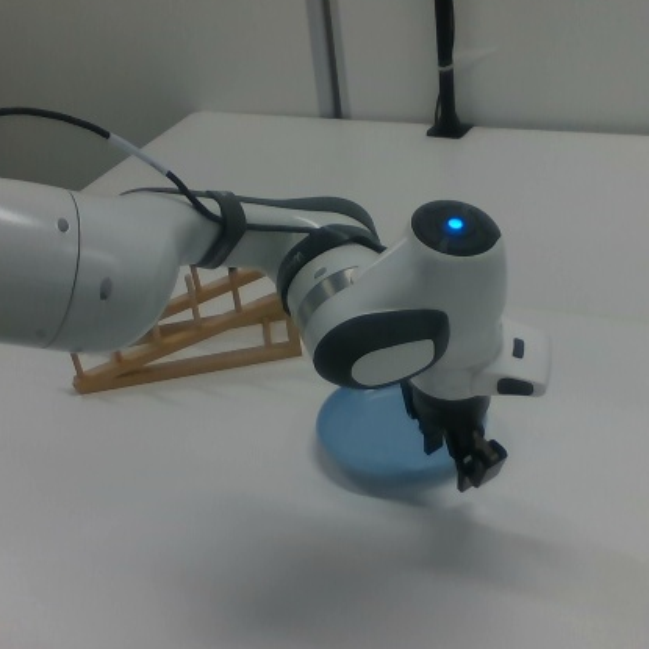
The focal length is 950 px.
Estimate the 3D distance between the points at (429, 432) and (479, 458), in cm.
9.3
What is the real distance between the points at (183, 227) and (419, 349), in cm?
20.7
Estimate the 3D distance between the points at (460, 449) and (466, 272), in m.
0.275
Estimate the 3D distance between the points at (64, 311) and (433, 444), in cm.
51.5
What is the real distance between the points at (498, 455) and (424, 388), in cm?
11.2
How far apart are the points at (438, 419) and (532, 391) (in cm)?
9.6
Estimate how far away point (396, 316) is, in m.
0.734
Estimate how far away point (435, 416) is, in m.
0.880
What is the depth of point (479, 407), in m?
0.875
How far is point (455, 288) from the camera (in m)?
0.734
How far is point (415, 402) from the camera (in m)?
0.900
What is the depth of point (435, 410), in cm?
87.3
